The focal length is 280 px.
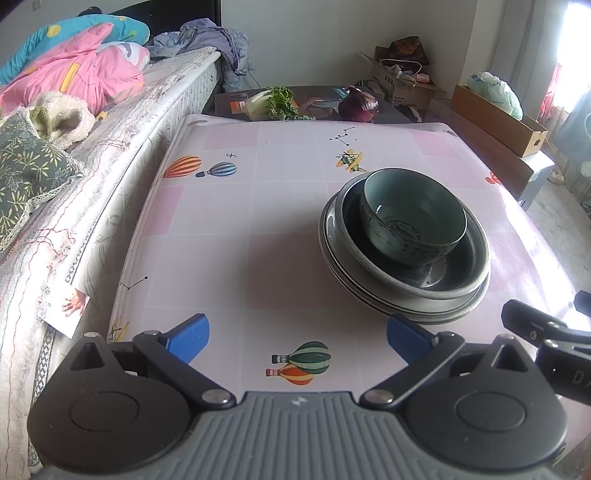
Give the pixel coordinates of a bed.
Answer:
[92,155]

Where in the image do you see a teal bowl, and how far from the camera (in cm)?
[412, 216], 29.7 cm

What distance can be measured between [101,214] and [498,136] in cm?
122.3

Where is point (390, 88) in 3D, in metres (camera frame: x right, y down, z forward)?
(0.584, -1.035, 1.449)

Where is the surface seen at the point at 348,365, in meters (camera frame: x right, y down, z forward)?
(0.044, 0.100, 0.227)

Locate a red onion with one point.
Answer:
(358, 103)

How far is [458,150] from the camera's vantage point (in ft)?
1.635

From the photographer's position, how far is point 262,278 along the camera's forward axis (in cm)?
28.2

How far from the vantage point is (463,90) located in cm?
81.9

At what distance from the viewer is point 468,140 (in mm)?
900

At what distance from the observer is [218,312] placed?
0.837 feet

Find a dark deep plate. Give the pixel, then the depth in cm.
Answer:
(458, 275), 24.1 cm

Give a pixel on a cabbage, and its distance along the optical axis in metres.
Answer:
(272, 103), 0.566 metres

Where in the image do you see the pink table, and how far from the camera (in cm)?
(240, 222), 33.3 cm

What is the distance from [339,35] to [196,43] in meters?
0.958

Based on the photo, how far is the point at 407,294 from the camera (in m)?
0.217

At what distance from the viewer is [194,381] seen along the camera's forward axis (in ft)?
0.215

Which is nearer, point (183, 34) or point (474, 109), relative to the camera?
point (474, 109)

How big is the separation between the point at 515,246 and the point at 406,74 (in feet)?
4.904

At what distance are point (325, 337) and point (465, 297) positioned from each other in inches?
5.52

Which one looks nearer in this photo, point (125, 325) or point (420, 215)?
point (125, 325)

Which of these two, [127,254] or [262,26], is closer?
[127,254]

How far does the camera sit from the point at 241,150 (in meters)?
0.443
